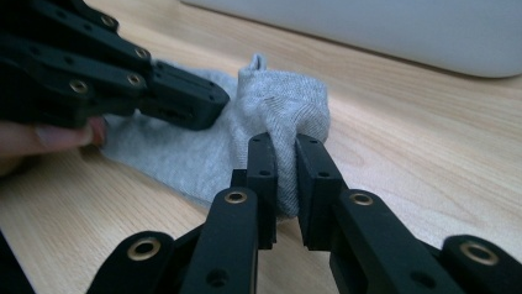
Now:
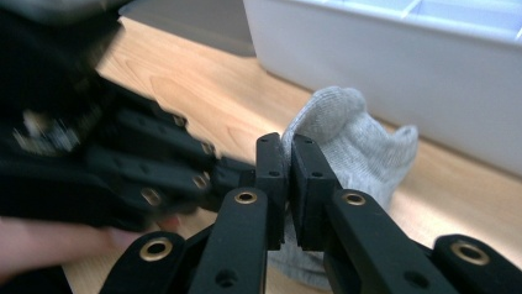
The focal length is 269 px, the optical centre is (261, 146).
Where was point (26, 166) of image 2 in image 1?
out of view
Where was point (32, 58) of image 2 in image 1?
out of view
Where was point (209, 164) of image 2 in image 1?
moved
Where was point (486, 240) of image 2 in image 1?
[339, 98]
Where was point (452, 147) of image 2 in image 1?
[324, 35]
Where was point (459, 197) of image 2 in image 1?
[325, 72]
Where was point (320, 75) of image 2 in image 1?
out of view
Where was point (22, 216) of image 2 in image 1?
out of view
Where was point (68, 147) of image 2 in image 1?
out of view
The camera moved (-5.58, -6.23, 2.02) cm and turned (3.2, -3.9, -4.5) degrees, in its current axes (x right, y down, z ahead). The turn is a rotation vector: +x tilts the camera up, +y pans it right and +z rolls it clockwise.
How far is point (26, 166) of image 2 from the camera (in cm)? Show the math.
In image 1: out of view, so can't triangulate
Estimated depth ≈ 8.8 cm
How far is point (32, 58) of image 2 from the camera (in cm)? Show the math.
In image 1: out of view, so can't triangulate
Estimated depth ≈ 8.6 cm
